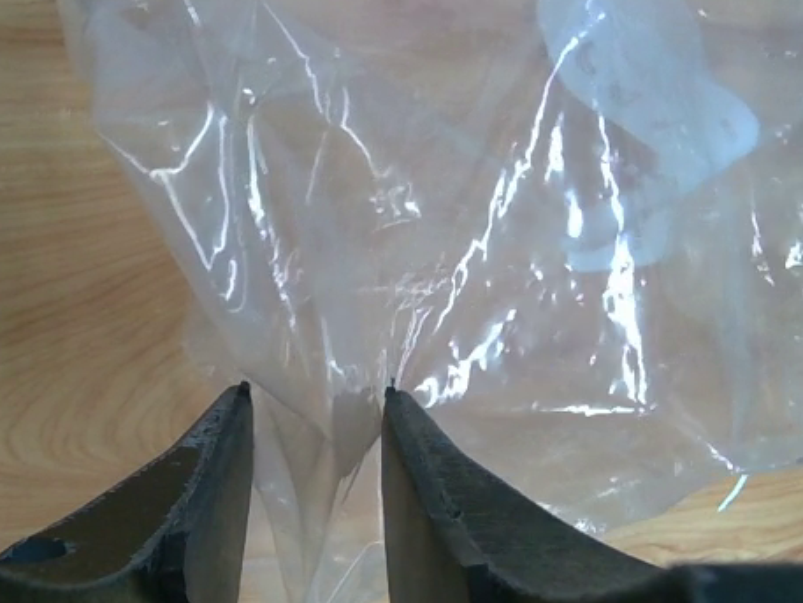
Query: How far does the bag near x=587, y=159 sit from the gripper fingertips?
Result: 12.8 centimeters
